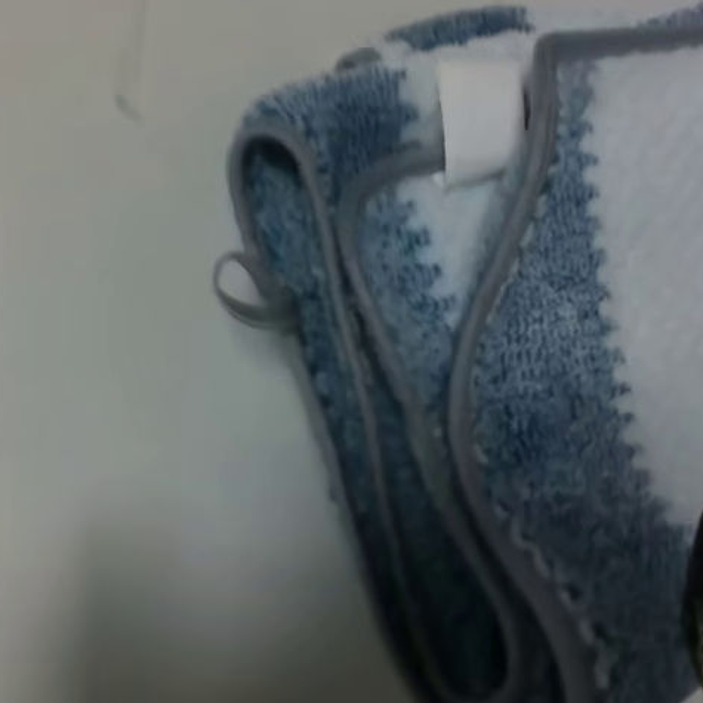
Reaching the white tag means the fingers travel 0.047 metres right, 0.042 metres up and 0.136 metres forward.
